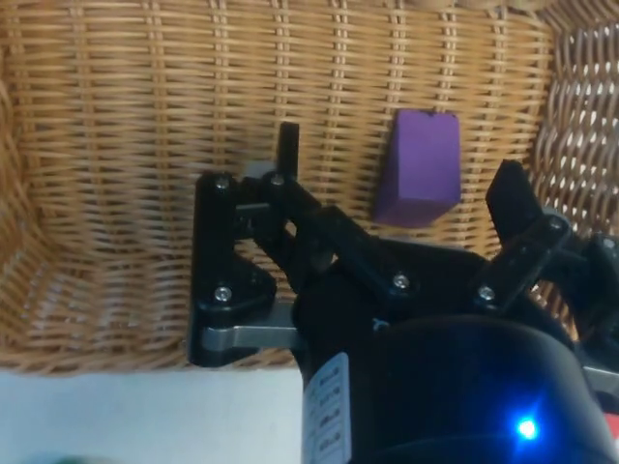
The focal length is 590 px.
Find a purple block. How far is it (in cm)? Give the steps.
Position in the image: (419, 166)
Edges: (412, 227), (430, 112)
Apparent size = √((430 - 412)² + (227 - 112)²) = 116 px
Physical size ≈ 5.8 cm
Depth = focal length · physical size / apparent size = 590 · 5.8 / 116 = 29.5 cm
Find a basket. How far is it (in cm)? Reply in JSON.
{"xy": [116, 145], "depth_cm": 26.8}
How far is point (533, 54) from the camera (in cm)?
27.8
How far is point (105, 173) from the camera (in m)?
0.272
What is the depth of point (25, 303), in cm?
26.6
